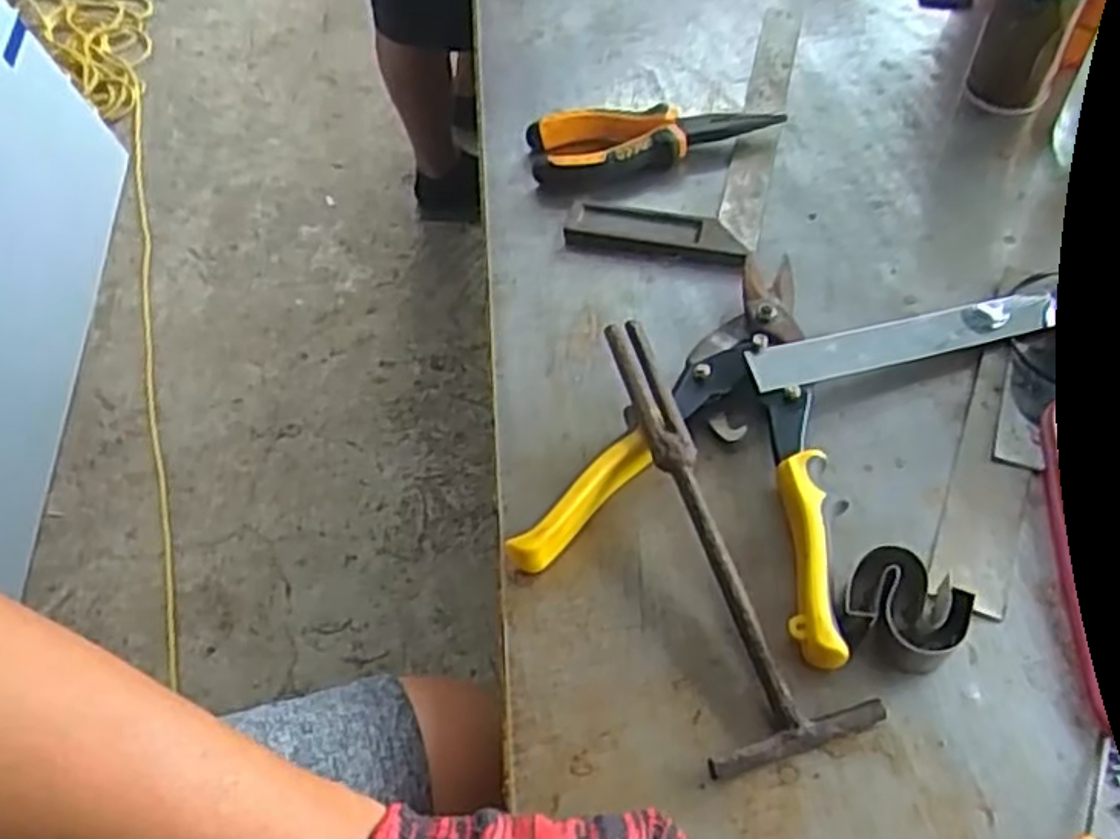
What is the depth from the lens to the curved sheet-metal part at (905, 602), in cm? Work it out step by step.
Edges: (846, 584), (963, 642)
Actual size parallel to the image plane ≈ 5.8 cm
Size in pixels = √((963 - 846)² + (642 - 584)²) = 131 px
Focal length ≈ 930 px
Distance = focal length × actual size / size in pixels = 930 × 5.8 / 131 = 41.2 cm
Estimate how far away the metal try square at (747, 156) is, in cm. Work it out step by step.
Edges: (570, 247), (800, 18)
Actual size parallel to the image plane ≈ 21.1 cm
Size in pixels = √((800 - 570)² + (247 - 18)²) = 325 px
Distance = focal length × actual size / size in pixels = 930 × 21.1 / 325 = 60.4 cm
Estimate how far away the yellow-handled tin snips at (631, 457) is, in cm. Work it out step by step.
Edges: (789, 259), (789, 635)
Actual size parallel to the image plane ≈ 18.9 cm
Size in pixels = 635 - 259 = 376 px
Distance = focal length × actual size / size in pixels = 930 × 18.9 / 376 = 46.7 cm
